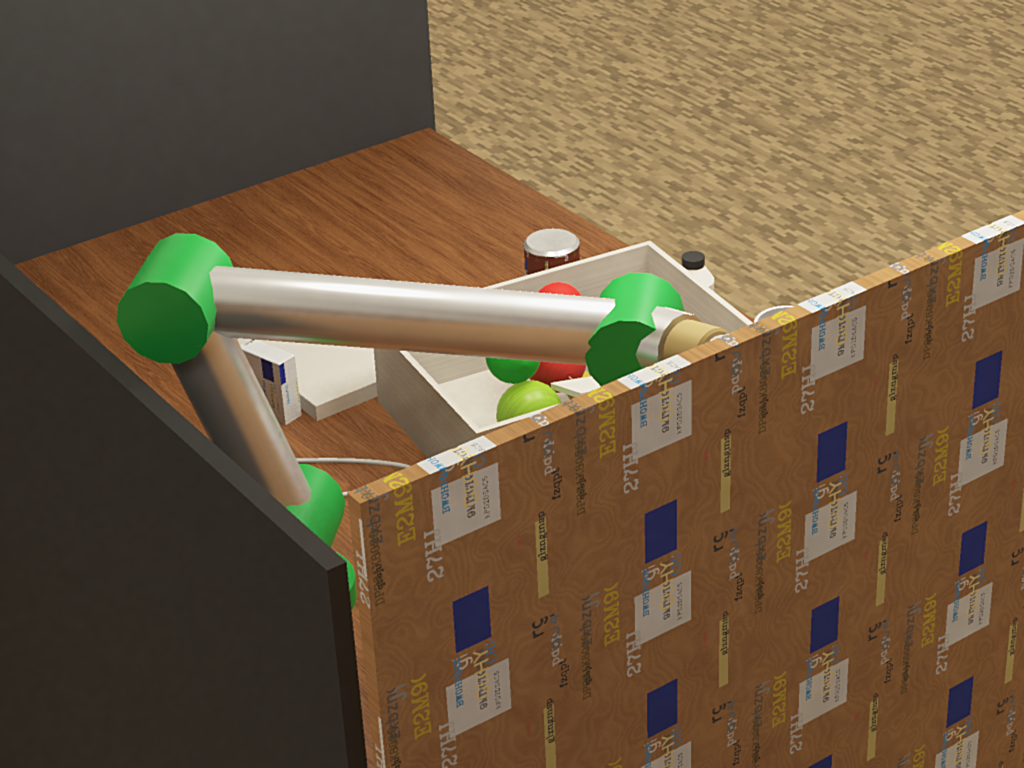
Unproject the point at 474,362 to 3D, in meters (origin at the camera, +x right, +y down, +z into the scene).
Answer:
(-0.048, -0.028, 2.788)

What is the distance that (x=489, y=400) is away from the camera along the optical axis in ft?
8.990

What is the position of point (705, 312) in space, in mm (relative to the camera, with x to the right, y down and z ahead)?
(244, -90, 2735)

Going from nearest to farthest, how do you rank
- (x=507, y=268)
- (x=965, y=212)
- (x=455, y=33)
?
(x=507, y=268) → (x=965, y=212) → (x=455, y=33)

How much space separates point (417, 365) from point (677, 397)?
70.8 centimetres

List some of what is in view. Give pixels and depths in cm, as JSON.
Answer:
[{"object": "box", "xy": [275, 378], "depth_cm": 268.6}]

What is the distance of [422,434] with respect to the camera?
263.3cm

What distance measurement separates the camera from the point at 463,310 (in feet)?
7.364

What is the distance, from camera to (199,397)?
88.02 inches

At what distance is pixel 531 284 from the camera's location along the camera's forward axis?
9.096 ft

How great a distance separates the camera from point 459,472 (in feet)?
5.959

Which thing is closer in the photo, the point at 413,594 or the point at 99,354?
the point at 413,594

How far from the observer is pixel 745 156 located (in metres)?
4.880

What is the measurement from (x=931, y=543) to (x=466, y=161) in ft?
4.252

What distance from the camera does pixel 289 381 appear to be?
269.5 cm

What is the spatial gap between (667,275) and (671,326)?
22.03 inches

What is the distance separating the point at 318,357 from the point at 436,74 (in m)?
2.640

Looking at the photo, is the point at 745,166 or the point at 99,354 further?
the point at 745,166
